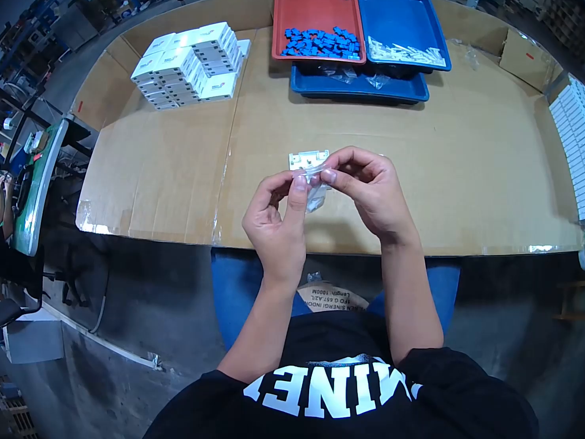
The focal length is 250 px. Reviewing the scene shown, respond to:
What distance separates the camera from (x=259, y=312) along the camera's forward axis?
31.2 cm

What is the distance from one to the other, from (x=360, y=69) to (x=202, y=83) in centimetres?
45.6

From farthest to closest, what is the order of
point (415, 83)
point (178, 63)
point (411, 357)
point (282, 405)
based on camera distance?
point (415, 83) → point (178, 63) → point (411, 357) → point (282, 405)

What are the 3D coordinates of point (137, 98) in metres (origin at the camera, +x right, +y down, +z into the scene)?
(-0.552, -0.438, 0.667)

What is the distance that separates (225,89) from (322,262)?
32.75 inches

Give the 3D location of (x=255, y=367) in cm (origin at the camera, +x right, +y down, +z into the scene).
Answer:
(-5.4, 22.3, 31.6)

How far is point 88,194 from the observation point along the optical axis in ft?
2.00

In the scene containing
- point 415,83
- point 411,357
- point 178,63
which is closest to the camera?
point 411,357

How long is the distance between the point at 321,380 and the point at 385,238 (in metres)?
0.22

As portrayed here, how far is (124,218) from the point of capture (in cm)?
55.9

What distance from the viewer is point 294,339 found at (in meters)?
0.43

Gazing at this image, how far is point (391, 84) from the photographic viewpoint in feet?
1.79

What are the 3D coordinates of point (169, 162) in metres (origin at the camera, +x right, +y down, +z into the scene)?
(-0.330, -0.155, 0.587)

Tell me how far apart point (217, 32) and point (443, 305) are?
2.826 feet

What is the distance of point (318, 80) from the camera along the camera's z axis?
57.0cm

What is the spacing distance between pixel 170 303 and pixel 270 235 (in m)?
1.26

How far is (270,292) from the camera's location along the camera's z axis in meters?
0.30

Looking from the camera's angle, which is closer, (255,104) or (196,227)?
(196,227)

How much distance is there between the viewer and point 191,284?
122.3 centimetres

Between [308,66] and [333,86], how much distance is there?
0.328ft

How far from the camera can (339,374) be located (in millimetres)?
291

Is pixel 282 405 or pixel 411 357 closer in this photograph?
pixel 282 405
